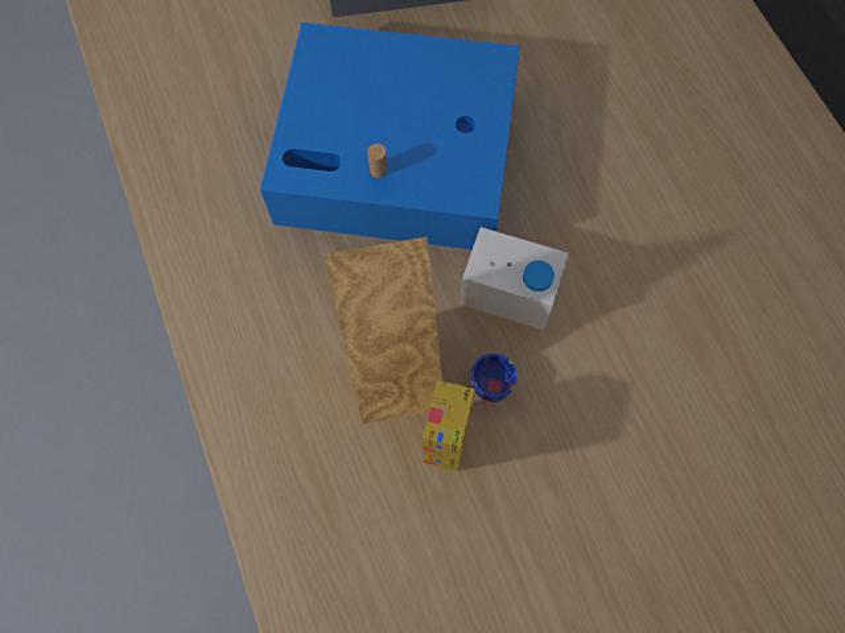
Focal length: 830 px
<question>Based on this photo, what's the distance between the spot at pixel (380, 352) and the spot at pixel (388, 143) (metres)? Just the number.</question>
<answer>0.210</answer>
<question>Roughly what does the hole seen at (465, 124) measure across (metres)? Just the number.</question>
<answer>0.019</answer>
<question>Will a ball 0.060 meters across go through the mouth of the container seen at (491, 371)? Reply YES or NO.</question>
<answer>NO</answer>
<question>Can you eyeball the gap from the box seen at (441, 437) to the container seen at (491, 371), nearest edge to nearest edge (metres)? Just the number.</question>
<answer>0.018</answer>
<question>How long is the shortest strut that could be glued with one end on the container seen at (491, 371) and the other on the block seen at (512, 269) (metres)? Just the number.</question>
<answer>0.044</answer>
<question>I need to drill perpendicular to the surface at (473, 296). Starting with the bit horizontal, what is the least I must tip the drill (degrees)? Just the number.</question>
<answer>0</answer>
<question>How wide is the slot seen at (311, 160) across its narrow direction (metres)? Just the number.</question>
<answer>0.019</answer>
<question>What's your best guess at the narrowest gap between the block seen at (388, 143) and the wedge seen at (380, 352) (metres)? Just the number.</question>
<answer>0.085</answer>
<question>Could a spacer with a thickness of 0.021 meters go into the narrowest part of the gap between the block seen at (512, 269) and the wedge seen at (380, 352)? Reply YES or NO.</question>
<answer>YES</answer>
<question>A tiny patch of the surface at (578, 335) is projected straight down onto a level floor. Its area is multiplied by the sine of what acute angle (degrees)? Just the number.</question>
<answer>90</answer>
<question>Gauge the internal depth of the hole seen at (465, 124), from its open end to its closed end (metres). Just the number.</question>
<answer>0.010</answer>
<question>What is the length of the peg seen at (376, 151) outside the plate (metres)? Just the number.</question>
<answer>0.031</answer>
